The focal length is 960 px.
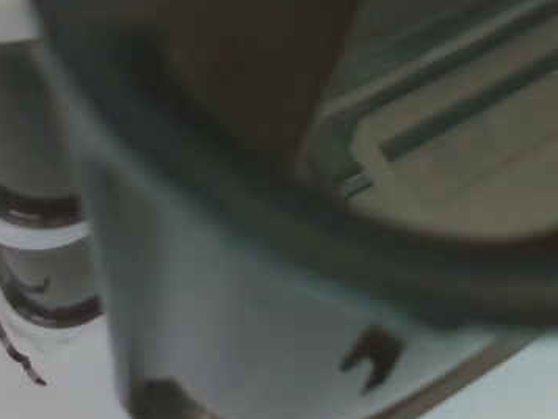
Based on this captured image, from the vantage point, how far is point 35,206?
190 millimetres

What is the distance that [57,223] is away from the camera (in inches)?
7.61

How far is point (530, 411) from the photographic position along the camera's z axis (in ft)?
0.96

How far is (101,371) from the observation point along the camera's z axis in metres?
0.27

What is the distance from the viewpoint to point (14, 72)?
13.7 centimetres

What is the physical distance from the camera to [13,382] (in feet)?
0.89

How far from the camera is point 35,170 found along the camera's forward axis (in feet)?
0.57

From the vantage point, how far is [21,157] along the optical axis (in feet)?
0.56
